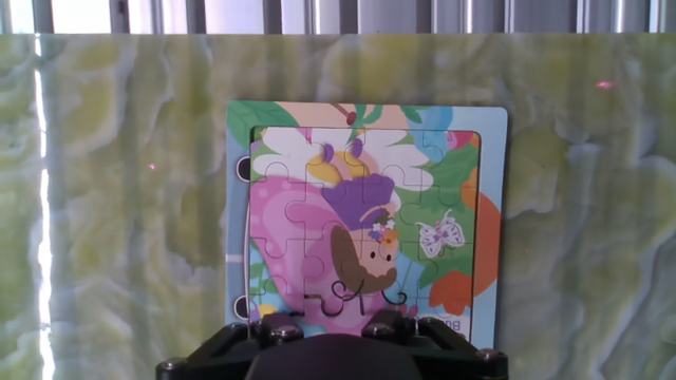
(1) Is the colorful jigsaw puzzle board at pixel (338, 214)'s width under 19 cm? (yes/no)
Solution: yes
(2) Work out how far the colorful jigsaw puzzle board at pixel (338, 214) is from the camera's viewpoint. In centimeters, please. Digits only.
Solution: 26
